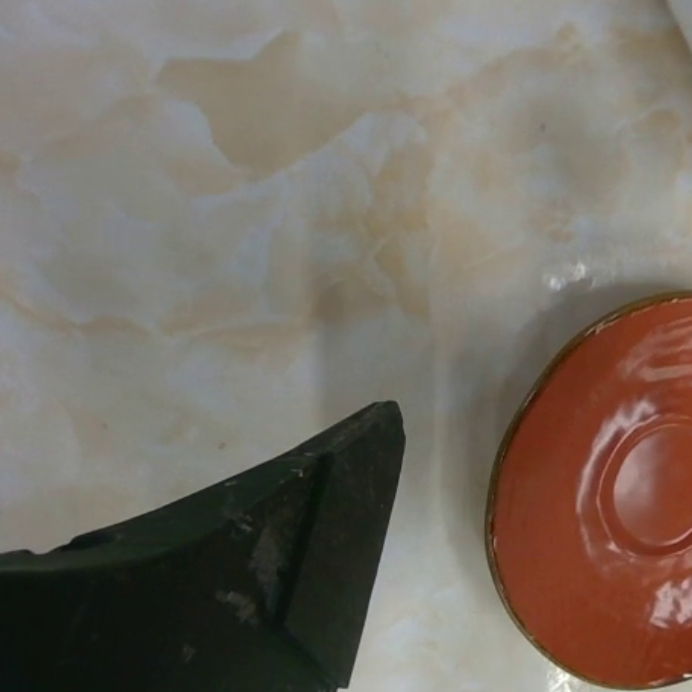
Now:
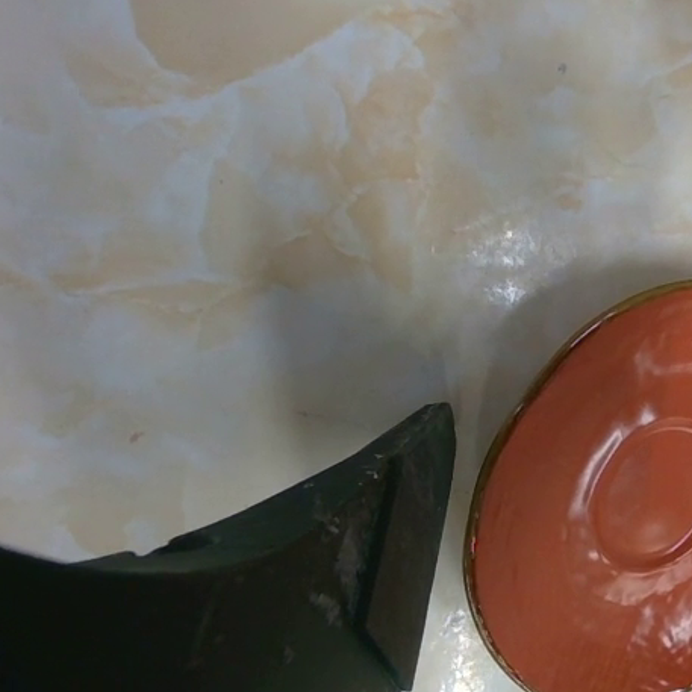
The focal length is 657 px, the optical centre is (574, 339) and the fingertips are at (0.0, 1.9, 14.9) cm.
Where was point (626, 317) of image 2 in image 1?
[611, 328]
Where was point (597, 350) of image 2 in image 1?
[587, 359]
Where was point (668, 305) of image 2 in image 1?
[649, 316]
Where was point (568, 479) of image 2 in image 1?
[573, 473]
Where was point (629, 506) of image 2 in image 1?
[635, 497]
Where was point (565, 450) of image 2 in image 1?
[568, 447]
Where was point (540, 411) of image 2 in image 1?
[540, 414]
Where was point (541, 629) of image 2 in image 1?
[562, 609]
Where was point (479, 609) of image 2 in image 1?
[503, 590]
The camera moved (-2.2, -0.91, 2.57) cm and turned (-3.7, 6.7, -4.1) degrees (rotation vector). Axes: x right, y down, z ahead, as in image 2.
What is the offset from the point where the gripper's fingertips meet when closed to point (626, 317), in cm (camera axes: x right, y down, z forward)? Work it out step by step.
Same point in image 1: (611, 328)
Lens distortion: small
Without the rotation = (611, 328) rotated by (3.7, -6.7, 4.1) degrees = (536, 285)
Shift in x = 536 - 626 = -90 px
Pixels from centre = 536 - 574 = -38 px
Depth = (focal length * move right - pixels from centre * move ahead) / shift = (657 * (-2.2) - (-38) * 2.57) / (-90) = (-1445.4 - (-97.66)) / (-90) = -1347.74 / (-90) = 15.0 cm
Right of the camera = (x - centre x) * depth / focal length = (626 - 574) * 15.0 / 657 = 1.2 cm
Down from the camera = (y - centre y) * depth / focal length = (317 - 339) * 15.0 / 657 = -0.5 cm
From the fingertips = (right, down, depth) - fingertips = (1.2, -0.5, 15.0) - (0.0, 1.9, 14.9) = (1.2, -2.4, 0.1) cm
Between the fingers? no
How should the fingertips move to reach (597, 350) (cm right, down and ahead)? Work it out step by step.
Same point in image 1: (587, 359)
Lens distortion: small
Without the rotation = (587, 359) rotated by (3.7, -6.7, 4.1) degrees = (510, 315)
Shift in x = 510 - 597 = -87 px
Pixels from centre = 510 - 574 = -64 px
Depth = (focal length * move right - pixels from centre * move ahead) / shift = (657 * (-2.2) - (-64) * 2.57) / (-87) = (-1445.4 - (-164.48)) / (-87) = -1280.92 / (-87) = 14.7 cm
Right of the camera = (x - centre x) * depth / focal length = (597 - 574) * 14.7 / 657 = 0.5 cm
Down from the camera = (y - centre y) * depth / focal length = (350 - 339) * 14.7 / 657 = 0.2 cm
From the fingertips = (right, down, depth) - fingertips = (0.5, 0.2, 14.7) - (0.0, 1.9, 14.9) = (0.5, -1.7, -0.2) cm
Between the fingers? maybe
